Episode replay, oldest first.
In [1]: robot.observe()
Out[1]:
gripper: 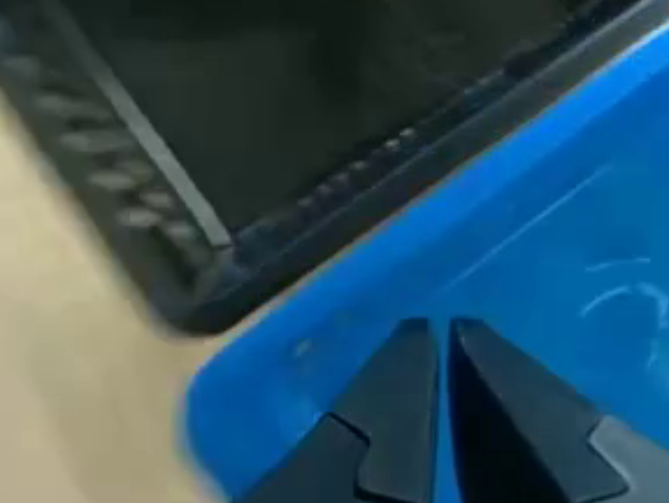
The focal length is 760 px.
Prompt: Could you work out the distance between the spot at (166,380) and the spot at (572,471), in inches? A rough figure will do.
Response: That's roughly 10 inches.

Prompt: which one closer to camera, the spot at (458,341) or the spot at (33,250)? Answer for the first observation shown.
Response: Looks like the spot at (458,341).

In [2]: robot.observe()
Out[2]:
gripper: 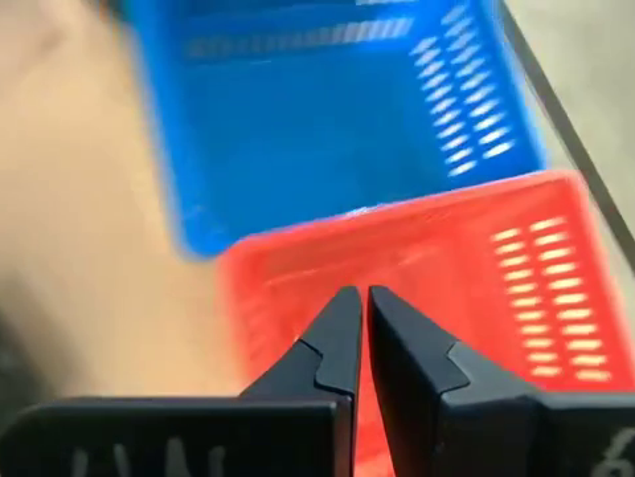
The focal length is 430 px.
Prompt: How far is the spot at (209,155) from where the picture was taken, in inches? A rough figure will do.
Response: Looks like 14 inches.

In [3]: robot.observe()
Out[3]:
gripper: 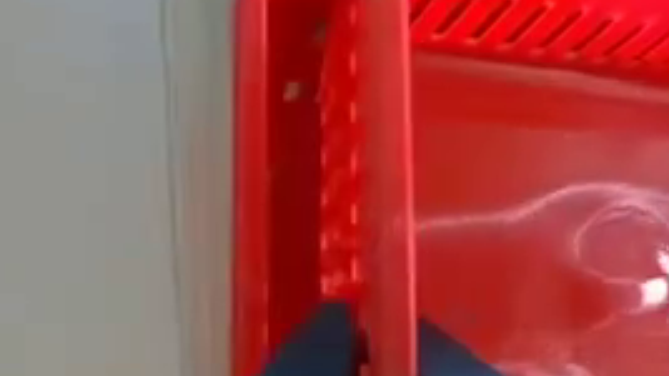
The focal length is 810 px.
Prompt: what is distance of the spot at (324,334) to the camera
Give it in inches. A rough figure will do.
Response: Approximately 4 inches.

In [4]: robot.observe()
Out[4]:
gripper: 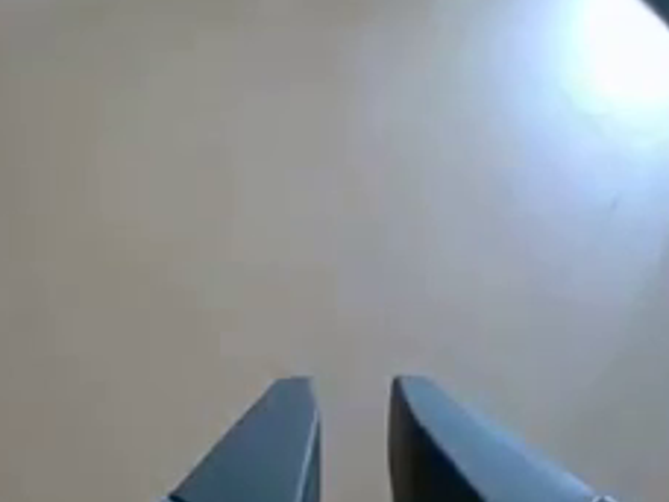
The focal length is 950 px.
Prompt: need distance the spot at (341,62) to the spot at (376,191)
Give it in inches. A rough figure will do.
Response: Approximately 4 inches.

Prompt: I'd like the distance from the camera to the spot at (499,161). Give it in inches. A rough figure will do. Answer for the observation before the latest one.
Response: Maybe 7 inches.

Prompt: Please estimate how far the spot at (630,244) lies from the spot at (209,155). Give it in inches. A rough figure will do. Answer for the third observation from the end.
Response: It comes to 67 inches.

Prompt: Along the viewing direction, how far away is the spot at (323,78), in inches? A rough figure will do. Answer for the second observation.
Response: I'd estimate 15 inches.

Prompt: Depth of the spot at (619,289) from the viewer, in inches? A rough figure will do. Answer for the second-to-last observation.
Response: The spot at (619,289) sits about 7 inches away.

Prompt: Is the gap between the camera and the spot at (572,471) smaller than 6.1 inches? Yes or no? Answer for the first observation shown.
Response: Yes.

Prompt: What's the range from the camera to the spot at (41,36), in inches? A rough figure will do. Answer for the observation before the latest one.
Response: Somewhere near 14 inches.

